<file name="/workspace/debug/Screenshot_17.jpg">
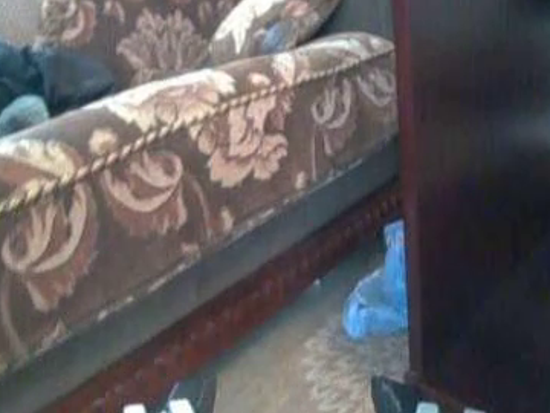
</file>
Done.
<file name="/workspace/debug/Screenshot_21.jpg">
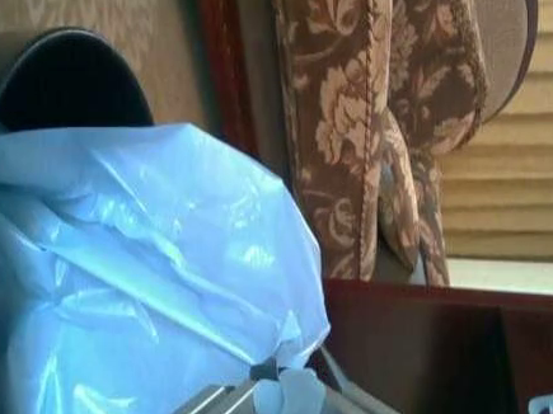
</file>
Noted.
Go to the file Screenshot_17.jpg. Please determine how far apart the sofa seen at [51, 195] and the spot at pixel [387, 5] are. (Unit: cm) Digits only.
89.7
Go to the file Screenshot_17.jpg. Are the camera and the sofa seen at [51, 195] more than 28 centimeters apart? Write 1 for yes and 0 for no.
1
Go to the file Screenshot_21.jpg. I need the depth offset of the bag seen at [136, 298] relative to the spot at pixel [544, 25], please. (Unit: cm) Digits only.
-208.1
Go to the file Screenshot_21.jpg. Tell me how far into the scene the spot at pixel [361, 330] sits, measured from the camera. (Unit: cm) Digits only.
74.8
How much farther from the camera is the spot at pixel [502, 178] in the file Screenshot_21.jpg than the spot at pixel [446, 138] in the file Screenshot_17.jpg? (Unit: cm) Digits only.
203.4
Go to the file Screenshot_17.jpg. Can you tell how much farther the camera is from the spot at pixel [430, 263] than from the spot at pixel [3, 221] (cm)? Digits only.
15.2
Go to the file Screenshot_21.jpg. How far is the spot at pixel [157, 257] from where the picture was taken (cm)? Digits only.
24.4
